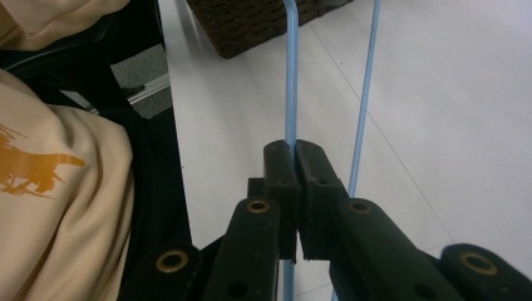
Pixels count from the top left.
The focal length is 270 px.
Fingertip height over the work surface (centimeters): 13.2
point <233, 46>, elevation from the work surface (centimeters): 1.5
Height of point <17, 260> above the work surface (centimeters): 4.2
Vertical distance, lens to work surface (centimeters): 23.2
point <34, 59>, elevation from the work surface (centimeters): 6.1
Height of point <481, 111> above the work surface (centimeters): 0.0
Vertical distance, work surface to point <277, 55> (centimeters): 0.0
